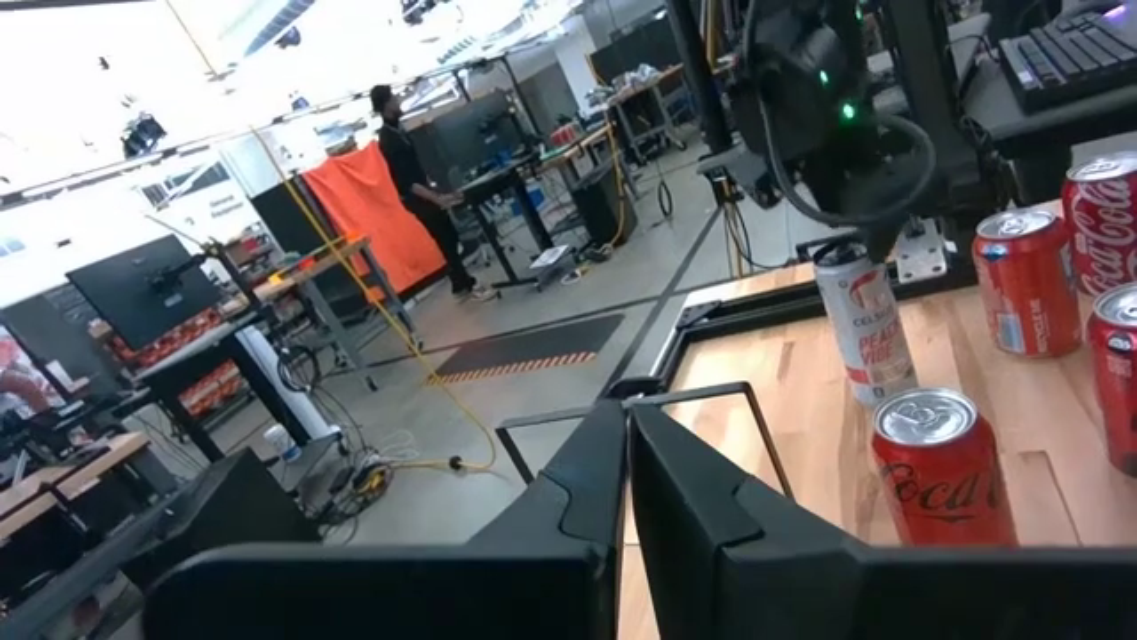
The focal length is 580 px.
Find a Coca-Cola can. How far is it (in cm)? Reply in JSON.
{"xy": [1020, 249], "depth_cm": 47.0}
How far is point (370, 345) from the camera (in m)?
5.196
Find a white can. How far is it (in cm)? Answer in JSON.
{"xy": [858, 296], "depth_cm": 49.4}
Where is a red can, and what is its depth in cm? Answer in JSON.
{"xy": [933, 436], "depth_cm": 32.3}
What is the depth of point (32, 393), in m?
2.555
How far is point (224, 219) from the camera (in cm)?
471.6
